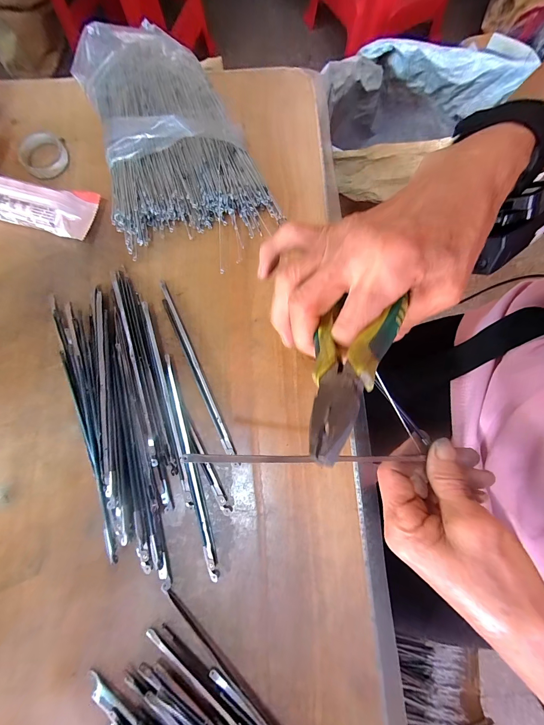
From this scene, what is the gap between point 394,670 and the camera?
0.687 feet

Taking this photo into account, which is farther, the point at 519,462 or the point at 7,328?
the point at 7,328

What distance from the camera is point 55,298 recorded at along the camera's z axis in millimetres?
277

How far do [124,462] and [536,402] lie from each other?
1.111 feet

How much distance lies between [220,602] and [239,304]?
0.845 ft

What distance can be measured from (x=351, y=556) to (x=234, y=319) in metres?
0.230

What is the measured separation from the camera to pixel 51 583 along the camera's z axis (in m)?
0.221

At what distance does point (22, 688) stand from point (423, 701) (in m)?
0.823

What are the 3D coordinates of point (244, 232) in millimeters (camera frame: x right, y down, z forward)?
(-29, -132, 300)

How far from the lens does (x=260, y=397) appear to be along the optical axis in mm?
257

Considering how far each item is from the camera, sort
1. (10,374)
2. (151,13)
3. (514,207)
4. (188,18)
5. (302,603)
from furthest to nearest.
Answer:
(188,18)
(151,13)
(10,374)
(302,603)
(514,207)

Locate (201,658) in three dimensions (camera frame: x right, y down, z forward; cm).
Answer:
(-5.5, 23.1, 21.0)

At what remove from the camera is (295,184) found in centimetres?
30.9

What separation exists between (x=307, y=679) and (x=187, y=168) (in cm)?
46.0

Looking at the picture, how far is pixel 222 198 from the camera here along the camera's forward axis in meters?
0.287

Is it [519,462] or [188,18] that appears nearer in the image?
[519,462]

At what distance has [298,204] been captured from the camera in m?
0.302

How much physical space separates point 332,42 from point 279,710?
195.8 centimetres

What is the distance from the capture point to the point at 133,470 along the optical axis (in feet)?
0.755

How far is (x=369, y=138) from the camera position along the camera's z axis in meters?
0.665

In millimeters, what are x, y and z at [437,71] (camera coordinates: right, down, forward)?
(265, -467, 487)

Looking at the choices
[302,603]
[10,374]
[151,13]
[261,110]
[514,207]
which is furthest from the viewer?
[151,13]

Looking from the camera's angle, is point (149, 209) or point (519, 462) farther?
point (149, 209)
